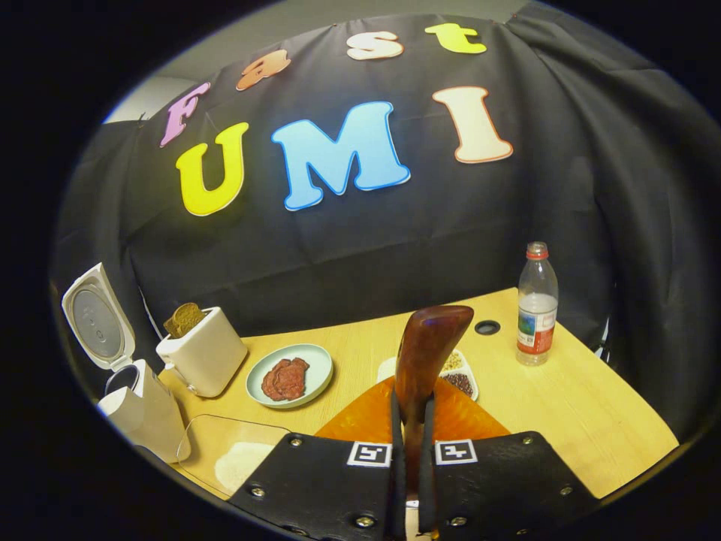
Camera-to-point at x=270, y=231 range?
0.634 m
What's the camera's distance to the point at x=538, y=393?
0.227 m
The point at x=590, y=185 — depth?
0.373 m
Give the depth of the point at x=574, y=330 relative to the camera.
0.470 m
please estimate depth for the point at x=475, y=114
0.463 m
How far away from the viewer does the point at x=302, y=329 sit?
0.714 m
